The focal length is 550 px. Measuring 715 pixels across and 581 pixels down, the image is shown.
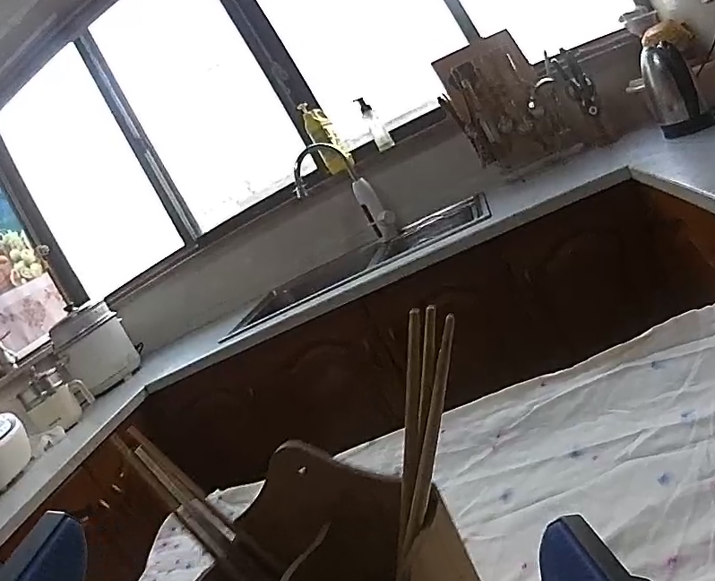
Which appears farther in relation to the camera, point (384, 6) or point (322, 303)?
point (384, 6)

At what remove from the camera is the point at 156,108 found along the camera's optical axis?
2058 millimetres

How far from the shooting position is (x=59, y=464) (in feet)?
3.79

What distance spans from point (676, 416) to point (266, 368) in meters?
1.15

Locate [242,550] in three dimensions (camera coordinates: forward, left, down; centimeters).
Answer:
(31.7, 7.2, 16.4)

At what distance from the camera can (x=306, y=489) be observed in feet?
0.99

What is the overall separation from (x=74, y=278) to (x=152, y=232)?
480mm

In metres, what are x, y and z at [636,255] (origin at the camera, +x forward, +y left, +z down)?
(1.185, -0.658, -0.096)

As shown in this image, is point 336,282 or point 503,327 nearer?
point 503,327

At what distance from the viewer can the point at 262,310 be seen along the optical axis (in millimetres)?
1729

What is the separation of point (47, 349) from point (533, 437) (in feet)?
6.72

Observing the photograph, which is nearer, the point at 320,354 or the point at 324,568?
the point at 324,568

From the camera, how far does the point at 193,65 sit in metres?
1.98

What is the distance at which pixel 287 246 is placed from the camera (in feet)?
6.49

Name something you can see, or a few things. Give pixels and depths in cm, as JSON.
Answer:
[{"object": "flowered tablecloth", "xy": [702, 505], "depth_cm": 31.3}]

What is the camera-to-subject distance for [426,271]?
1294 millimetres

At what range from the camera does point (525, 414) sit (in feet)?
1.74

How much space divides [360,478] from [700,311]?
0.44m
